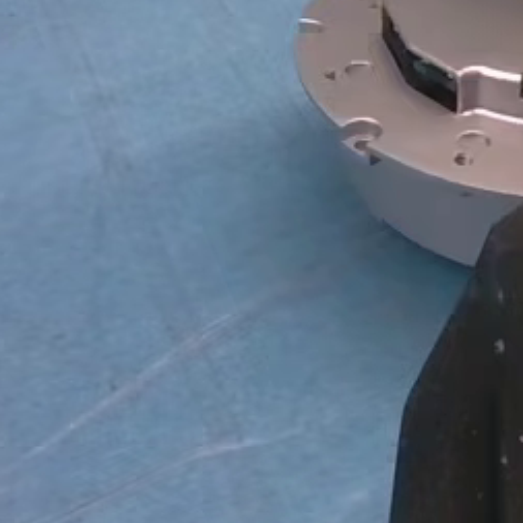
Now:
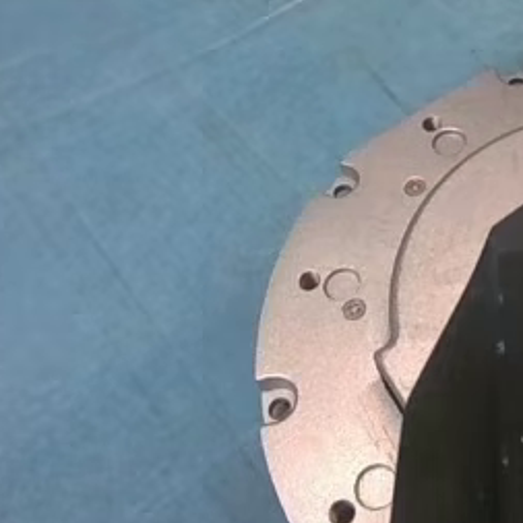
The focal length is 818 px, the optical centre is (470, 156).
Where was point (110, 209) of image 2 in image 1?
out of view
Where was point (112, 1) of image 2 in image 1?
out of view
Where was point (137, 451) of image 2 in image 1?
[222, 95]
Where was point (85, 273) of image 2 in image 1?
[203, 3]
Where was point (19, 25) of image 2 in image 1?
out of view
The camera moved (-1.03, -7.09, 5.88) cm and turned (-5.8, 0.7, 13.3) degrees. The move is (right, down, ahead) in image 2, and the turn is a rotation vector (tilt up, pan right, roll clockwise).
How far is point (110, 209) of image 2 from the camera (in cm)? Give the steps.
Match in image 1: out of view, so can't triangulate
Depth ≈ 17.4 cm
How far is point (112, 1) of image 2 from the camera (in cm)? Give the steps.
Match in image 1: out of view, so can't triangulate
Depth ≈ 22.4 cm
